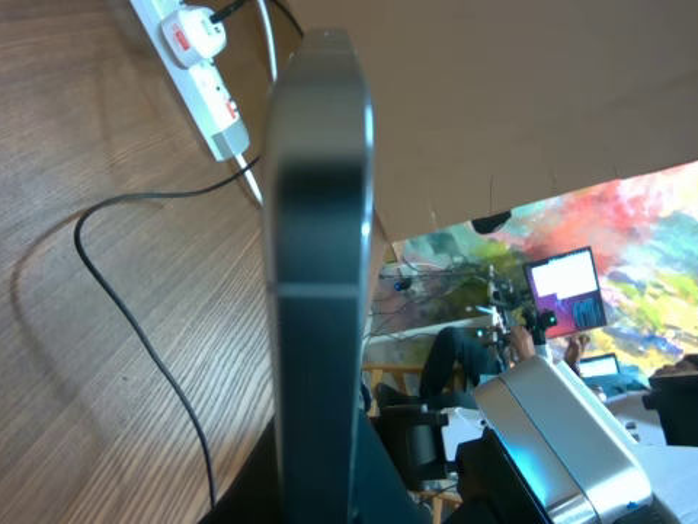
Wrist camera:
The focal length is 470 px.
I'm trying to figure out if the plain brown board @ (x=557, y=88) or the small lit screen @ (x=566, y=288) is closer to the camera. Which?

the plain brown board

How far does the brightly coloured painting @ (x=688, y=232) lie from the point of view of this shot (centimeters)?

228.3 centimetres

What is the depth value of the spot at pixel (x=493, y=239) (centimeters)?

247.1 centimetres

